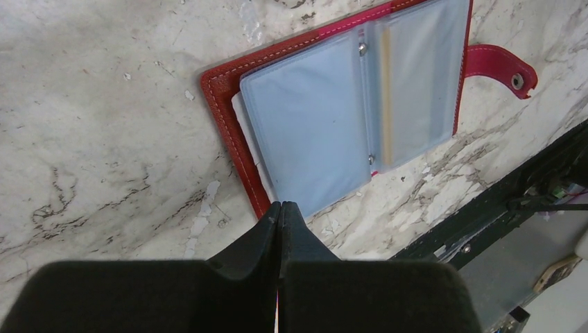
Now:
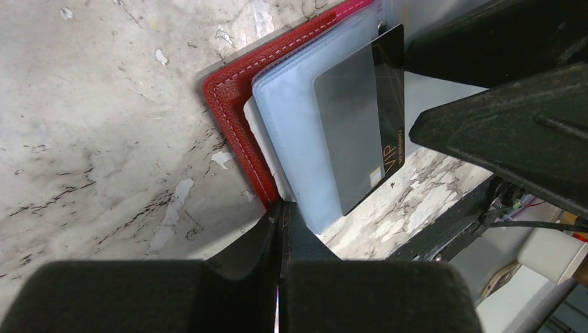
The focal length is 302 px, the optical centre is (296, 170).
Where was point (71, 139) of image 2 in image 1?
[133, 157]
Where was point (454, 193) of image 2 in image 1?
[476, 184]
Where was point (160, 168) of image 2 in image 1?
[194, 173]
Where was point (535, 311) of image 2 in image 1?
out of view
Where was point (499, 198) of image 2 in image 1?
[534, 187]
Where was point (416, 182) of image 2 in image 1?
[429, 175]
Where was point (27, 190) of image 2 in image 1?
[108, 192]
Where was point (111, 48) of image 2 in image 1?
[155, 94]
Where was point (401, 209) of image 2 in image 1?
[417, 200]
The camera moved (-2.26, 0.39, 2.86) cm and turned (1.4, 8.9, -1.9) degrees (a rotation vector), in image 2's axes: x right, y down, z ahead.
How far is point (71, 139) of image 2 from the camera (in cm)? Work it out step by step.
Match in image 1: (133, 157)
Lens distortion: small
Corrected for the turn = (133, 157) rotated by (-1.4, -8.9, 1.9) degrees = (67, 157)
Disparity in y = 157 − 139 = 18 px
Pixels from centre = 157 − 170 = -13 px
Depth = (focal length × move down − pixels from centre × move ahead) ÷ disparity = (302 × 0.39 − (-13) × 2.86) ÷ 18 = (117.78 − (-37.18)) ÷ 18 = 154.96 ÷ 18 = 8.6 cm
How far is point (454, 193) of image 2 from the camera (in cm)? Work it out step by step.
Match in image 1: (476, 184)
Lens distortion: small
Corrected for the turn = (476, 184) rotated by (-1.4, -8.9, 1.9) degrees = (417, 195)
Disparity in x = 417 − 454 = -37 px
Pixels from centre = 417 − 296 = 121 px
Depth = (focal length × move right − pixels from centre × move ahead) ÷ disparity = (302 × (-2.26) − 121 × 2.86) ÷ (-37) = (-682.52 − 346.06) ÷ (-37) = -1028.58 ÷ (-37) = 27.8 cm
